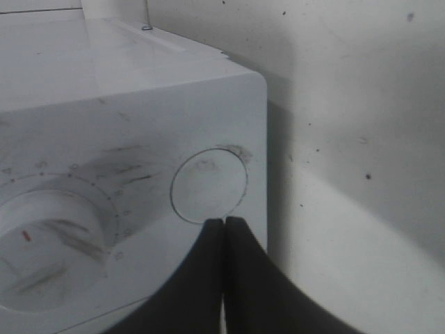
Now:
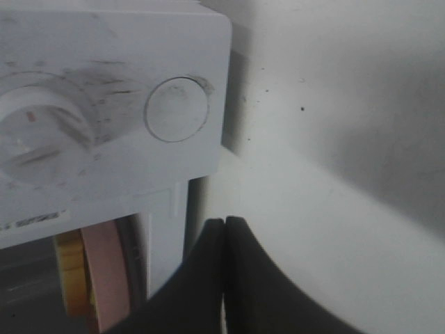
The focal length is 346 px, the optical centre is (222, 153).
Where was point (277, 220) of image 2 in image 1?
[349, 310]
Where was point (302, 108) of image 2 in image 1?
[368, 176]
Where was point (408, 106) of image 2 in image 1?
out of view
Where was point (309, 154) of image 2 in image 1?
[386, 235]
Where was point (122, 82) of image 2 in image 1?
[140, 168]
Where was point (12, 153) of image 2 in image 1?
[11, 279]
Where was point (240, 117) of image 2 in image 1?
[287, 179]
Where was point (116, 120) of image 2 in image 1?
[137, 211]
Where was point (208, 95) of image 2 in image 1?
[245, 163]
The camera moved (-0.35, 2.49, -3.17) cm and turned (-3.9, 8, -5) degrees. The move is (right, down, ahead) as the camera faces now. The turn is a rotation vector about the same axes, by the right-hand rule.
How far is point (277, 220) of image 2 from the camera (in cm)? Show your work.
Same point in image 1: (349, 310)
Lens distortion: small
With the camera's turn undone = (349, 310) rotated by (3.9, -8, 5) degrees = (282, 285)
Disparity in y = 285 - 220 = 65 px
Pixels from centre = 285 - 153 = 132 px
Depth = (focal length · move down - pixels from centre · move ahead) / disparity = (346 · 2.49 - 132 · (-3.17)) / 65 = (861.54 - (-418.44)) / 65 = 1279.98 / 65 = 19.7 cm
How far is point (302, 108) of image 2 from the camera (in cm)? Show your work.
Same point in image 1: (368, 176)
Lens distortion: small
With the camera's turn undone = (368, 176) rotated by (3.9, -8, 5) degrees = (312, 162)
Disparity in y = 162 - 108 = 54 px
Pixels from centre = 162 - 153 = 9 px
Depth = (focal length · move down - pixels from centre · move ahead) / disparity = (346 · 2.49 - 9 · (-3.17)) / 54 = (861.54 - (-28.53)) / 54 = 890.07 / 54 = 16.5 cm
